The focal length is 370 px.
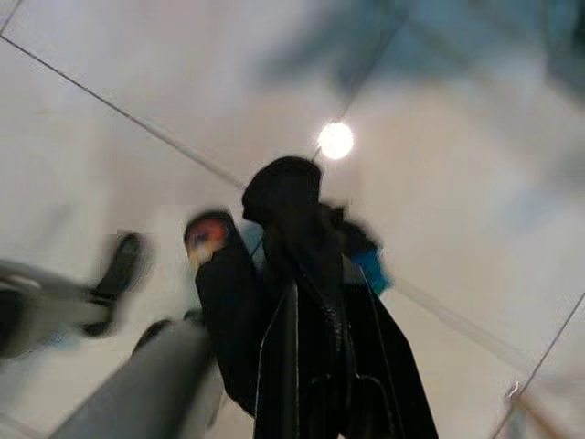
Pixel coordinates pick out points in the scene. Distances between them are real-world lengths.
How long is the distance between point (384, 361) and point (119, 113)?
0.730 metres

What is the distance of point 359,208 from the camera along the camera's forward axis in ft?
2.301

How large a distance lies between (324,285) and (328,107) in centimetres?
66.1

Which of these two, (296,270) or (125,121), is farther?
(125,121)

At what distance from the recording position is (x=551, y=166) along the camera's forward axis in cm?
85.6

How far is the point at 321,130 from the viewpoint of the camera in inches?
27.41

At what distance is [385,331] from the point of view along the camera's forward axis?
75 mm

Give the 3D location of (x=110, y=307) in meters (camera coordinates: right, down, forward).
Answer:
(-0.321, 0.165, 0.653)

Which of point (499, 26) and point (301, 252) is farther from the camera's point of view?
point (499, 26)

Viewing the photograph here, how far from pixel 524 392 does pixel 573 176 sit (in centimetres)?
50.0

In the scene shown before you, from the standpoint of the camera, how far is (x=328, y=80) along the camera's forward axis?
70.7 centimetres

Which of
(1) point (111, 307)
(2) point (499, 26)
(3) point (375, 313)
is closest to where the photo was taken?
(3) point (375, 313)

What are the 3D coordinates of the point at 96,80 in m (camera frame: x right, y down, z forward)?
(-0.358, -0.248, 0.677)

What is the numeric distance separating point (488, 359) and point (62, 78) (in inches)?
38.49

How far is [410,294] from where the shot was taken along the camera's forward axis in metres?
0.706

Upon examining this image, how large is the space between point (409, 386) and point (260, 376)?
27mm

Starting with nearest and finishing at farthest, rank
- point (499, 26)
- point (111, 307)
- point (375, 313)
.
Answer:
point (375, 313) → point (111, 307) → point (499, 26)

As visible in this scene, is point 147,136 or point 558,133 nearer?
point 147,136

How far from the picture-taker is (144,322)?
26.76 inches

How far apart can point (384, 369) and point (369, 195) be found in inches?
25.87

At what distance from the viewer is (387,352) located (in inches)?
2.81

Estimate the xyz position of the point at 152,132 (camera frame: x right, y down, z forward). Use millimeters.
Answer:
(-255, -152, 678)

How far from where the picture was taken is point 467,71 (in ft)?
2.725
